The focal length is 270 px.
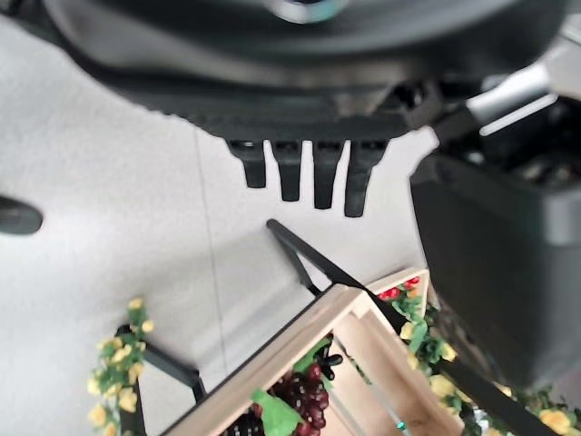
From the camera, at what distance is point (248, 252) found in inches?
29.73

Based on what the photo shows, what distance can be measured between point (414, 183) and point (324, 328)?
1.154 ft

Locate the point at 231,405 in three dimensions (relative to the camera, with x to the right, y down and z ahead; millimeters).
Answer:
(-96, 239, 368)

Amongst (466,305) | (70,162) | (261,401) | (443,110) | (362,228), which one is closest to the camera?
(443,110)

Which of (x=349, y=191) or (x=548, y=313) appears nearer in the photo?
(x=548, y=313)

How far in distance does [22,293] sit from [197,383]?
44.2 cm

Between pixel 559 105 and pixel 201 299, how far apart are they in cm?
76.4

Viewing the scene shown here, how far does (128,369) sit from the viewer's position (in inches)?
18.85

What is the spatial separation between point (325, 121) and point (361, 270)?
108.7 centimetres

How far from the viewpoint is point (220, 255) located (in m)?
0.71

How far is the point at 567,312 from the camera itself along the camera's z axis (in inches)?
2.85

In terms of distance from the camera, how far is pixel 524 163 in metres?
0.06

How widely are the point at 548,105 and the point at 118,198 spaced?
626 millimetres

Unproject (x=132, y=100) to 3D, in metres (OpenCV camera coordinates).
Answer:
(-0.039, -0.029, 0.062)

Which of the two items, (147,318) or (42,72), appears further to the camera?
(147,318)

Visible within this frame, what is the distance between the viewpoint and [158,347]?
69.0 cm

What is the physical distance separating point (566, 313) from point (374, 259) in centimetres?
110.9

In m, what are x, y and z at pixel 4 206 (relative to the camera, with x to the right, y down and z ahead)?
(-0.471, -0.032, 0.424)

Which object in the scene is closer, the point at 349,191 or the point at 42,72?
the point at 349,191

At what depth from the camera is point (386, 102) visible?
0.07 metres

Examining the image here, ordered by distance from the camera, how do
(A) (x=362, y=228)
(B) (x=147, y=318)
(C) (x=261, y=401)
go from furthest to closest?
(A) (x=362, y=228)
(B) (x=147, y=318)
(C) (x=261, y=401)

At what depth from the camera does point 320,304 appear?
1.573 ft

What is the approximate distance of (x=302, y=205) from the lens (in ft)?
2.68
